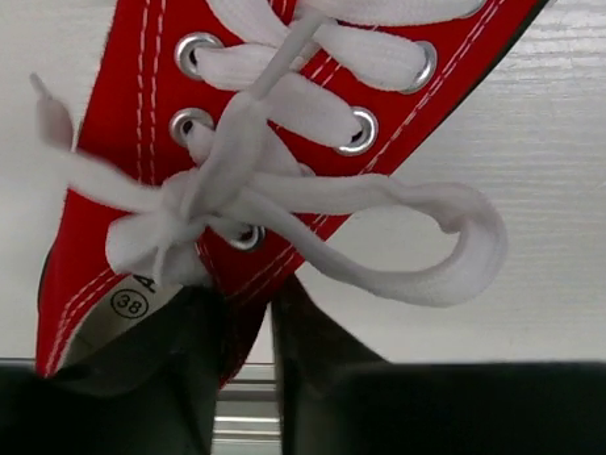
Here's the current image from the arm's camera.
**Point (104, 176) is how far from the camera in centimeters? No need to be exact. Spell it out.**
Eleven centimetres

**What is the direct line distance between point (278, 124) and point (429, 82) in centimeters? No need to be exact. Spell it out.**
Three centimetres

**From the camera's point of view, how much farther is point (418, 238) than point (278, 124) in centimeters? No need to be exact. Spell it out.**
Seven centimetres

**How long would a straight line from point (431, 44) to point (418, 238) be in centimeters? No need to be exact. Spell it out.**
Nine centimetres

**What's the distance to point (391, 95) from the camera position in centimeters? No need to be exact. Spell it out.**
Ten centimetres

**Next, the distance between point (391, 95) and point (452, 154). I need it in centimeters. No need to be exact. Spell it out.**
Six centimetres

**what is distance of point (429, 82) to the camera
I need it in centimeters. No need to be exact. Spell it out.**
Ten centimetres

